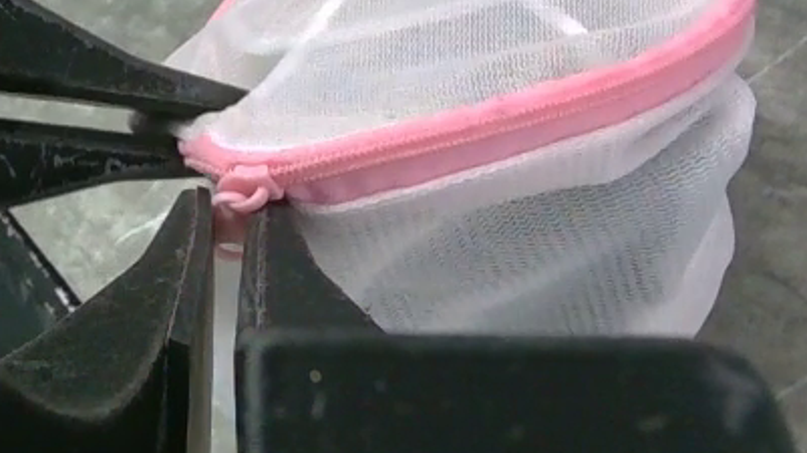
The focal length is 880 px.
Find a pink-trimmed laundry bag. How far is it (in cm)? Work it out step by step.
Position in the image: (481, 39)
Edge pixels: (245, 98), (753, 106)
Apparent size = √((753 - 245)² + (106 - 98)²) = 508 px
True size ≈ 9.5 cm
Distance from the camera = focal length × true size / apparent size = 880 × 9.5 / 508 = 16.5 cm
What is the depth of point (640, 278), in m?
0.166
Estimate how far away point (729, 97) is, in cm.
15.9
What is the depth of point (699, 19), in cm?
15.2
